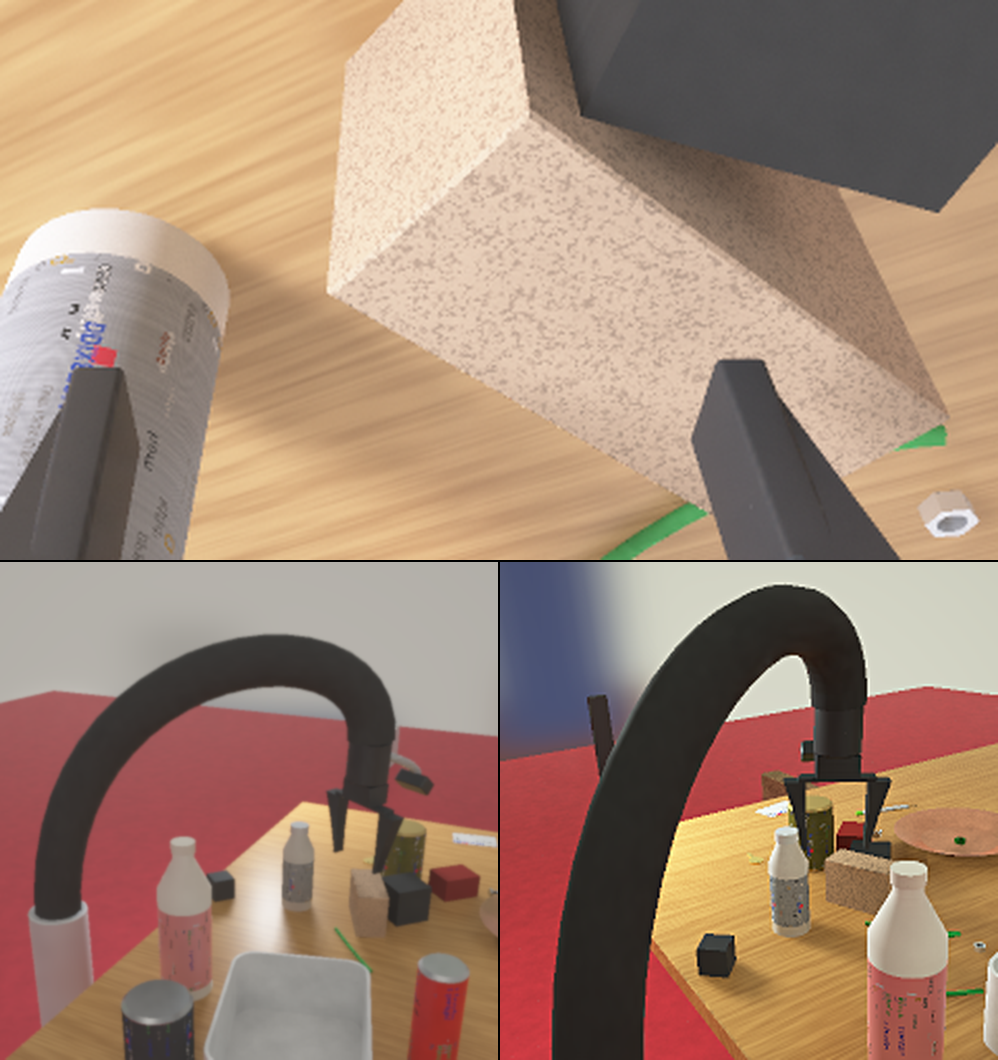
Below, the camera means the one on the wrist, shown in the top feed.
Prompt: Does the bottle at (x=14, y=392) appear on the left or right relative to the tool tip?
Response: left

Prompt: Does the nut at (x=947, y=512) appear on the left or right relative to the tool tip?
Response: right

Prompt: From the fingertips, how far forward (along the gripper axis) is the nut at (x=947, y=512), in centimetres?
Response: 7.2

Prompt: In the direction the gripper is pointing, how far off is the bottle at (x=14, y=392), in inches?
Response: 1.5

